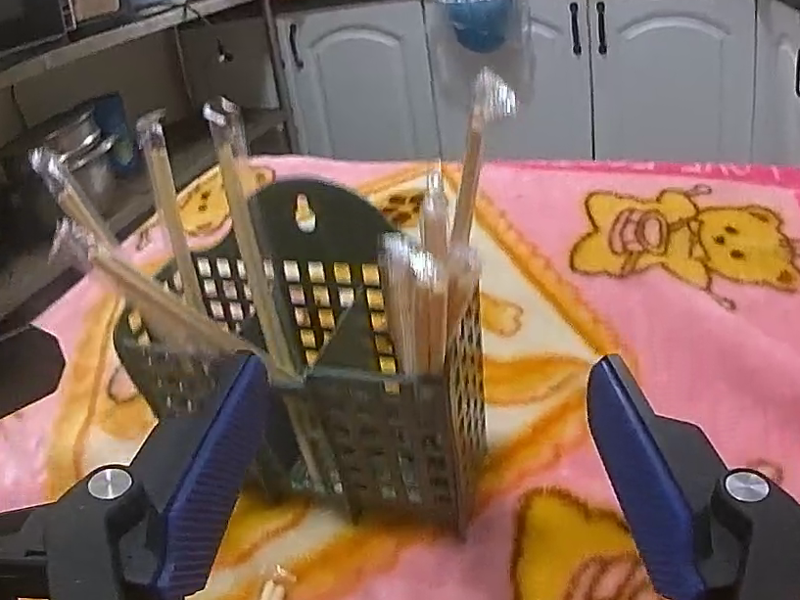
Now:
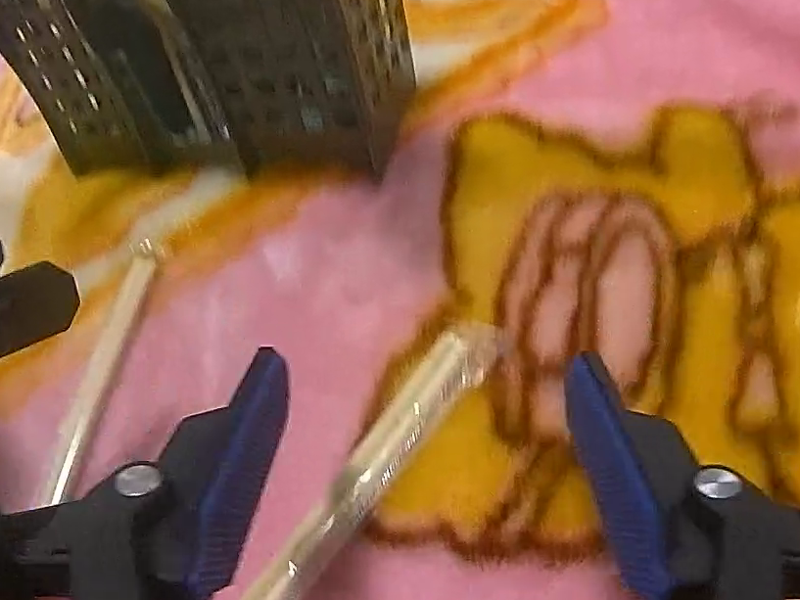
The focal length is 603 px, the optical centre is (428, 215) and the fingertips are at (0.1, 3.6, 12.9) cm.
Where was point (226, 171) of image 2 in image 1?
[334, 513]
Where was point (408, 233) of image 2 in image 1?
[487, 585]
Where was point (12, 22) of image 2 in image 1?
[154, 373]
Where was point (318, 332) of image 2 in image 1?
out of view
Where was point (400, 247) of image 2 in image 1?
[481, 596]
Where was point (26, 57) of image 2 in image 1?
[161, 396]
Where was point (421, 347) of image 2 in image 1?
out of view
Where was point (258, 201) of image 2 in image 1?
[365, 545]
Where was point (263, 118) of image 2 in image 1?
[374, 489]
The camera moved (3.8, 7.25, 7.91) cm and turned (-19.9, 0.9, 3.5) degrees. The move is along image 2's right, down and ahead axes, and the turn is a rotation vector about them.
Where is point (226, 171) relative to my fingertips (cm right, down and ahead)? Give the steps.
In image 1: (334, 513)
Lens distortion: significant, but it mostly cancels in the depth
Without the rotation = (334, 513) rotated by (19.9, -0.9, -3.5) degrees = (345, 288)
Shift in x = 345 - 226 = 119 px
Pixels from centre = 345 - 428 = -83 px
Depth = (focal length * move right - pixels from centre * move ahead) / shift = (603 * 3.8 - (-83) * 7.91) / 119 = (2291.4 - (-656.53)) / 119 = 2947.93 / 119 = 24.8 cm
Right of the camera ≈ -8.6 cm
Down from the camera ≈ -1.9 cm
Offset = (right, down, depth) - fingertips = (-8.6, -1.9, 24.8) - (0.1, 3.6, 12.9) = (-8.7, -5.5, 11.9) cm
Would closing now pinch that exact spot? no
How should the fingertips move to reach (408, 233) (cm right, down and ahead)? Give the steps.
In image 1: (487, 585)
Lens distortion: too large to triangulate
Depth by eye ≈ 20.7 cm
Right of the camera = (x - centre x) * depth / focal length = (408 - 428) * 20.7 / 603 = -0.7 cm
Down from the camera = (y - centre y) * depth / focal length = (233 - 215) * 20.7 / 603 = 0.6 cm
Offset = (right, down, depth) - fingertips = (-0.7, 0.6, 20.7) - (0.1, 3.6, 12.9) = (-0.8, -3.0, 7.8) cm
Would closing now pinch that exact spot? no
